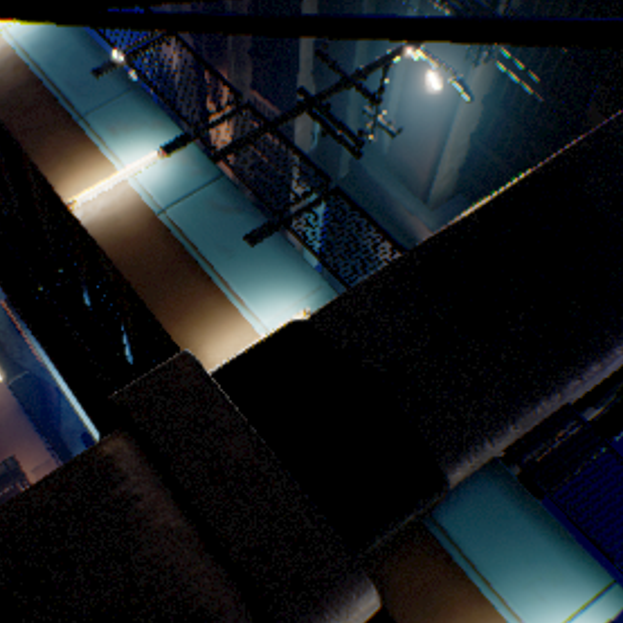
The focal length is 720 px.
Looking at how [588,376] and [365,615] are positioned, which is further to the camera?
[588,376]

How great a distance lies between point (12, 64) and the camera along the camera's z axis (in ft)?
45.8

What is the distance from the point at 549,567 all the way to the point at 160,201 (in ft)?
26.6

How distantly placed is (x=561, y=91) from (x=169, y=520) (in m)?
21.1

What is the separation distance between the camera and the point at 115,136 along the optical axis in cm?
1304

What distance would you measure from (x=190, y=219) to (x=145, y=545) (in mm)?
5726

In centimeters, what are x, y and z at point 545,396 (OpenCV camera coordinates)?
(299, 118, 1016)

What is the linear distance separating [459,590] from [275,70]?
29.9 meters

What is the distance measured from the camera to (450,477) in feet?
31.3

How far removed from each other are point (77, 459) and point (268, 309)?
3812mm

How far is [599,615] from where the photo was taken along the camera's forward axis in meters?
9.30

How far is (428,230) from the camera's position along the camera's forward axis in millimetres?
30200

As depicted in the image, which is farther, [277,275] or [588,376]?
[277,275]

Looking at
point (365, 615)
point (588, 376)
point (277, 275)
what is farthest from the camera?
point (277, 275)

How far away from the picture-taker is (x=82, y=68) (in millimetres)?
13909

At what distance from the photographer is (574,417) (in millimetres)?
10557

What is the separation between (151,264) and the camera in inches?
459

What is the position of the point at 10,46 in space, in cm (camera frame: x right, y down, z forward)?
(-616, -535, 1423)

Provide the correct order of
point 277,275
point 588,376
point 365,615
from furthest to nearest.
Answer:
point 277,275 > point 588,376 > point 365,615

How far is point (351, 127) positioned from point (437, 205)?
4823mm

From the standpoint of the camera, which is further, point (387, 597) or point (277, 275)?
point (277, 275)

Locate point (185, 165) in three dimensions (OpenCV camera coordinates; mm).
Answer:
(-2299, -2543, 12751)

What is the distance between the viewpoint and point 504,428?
9885 mm
